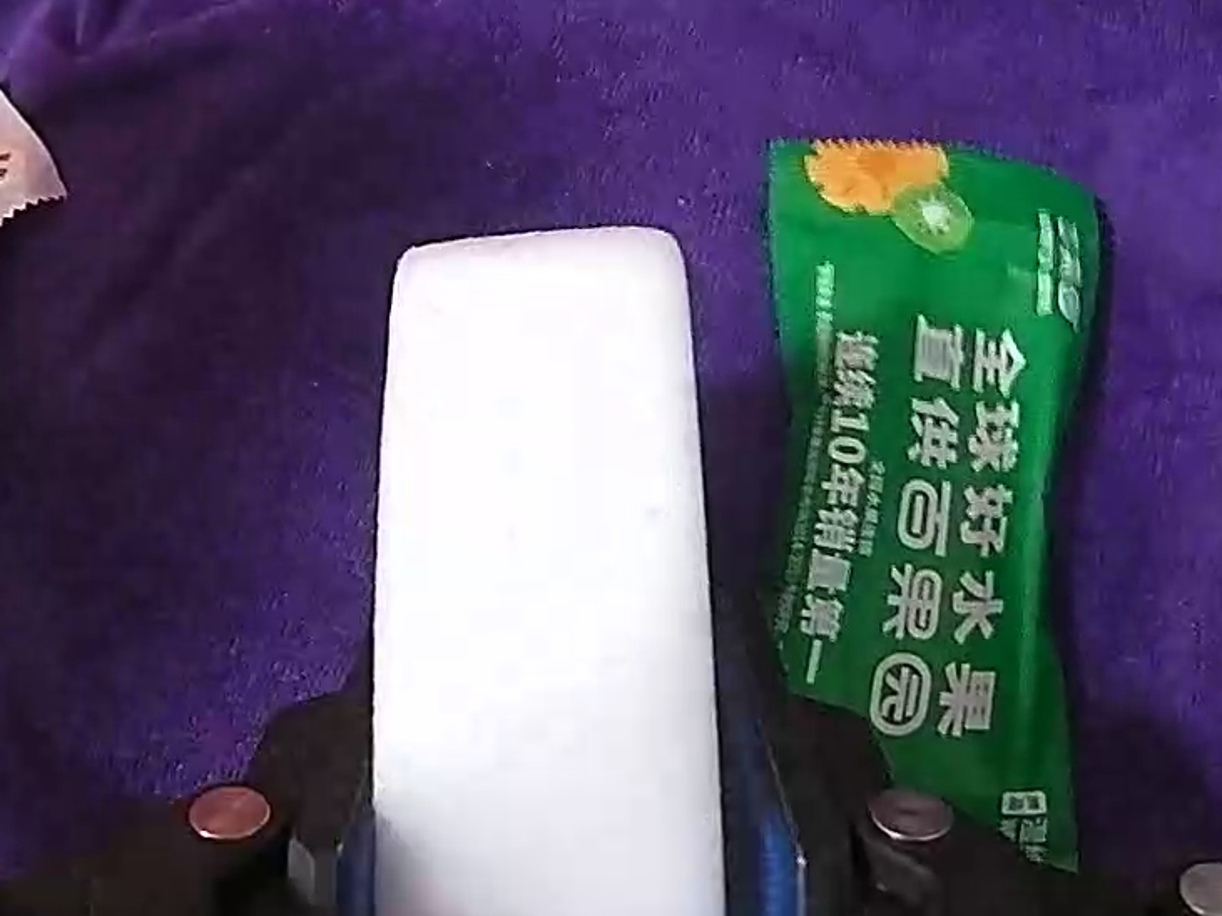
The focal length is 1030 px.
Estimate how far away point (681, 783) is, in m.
0.09
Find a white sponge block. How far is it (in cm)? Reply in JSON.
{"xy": [542, 625], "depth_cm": 9.1}
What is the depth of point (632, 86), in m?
0.18
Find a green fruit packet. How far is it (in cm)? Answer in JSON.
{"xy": [935, 458], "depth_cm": 13.4}
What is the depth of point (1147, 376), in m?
0.13
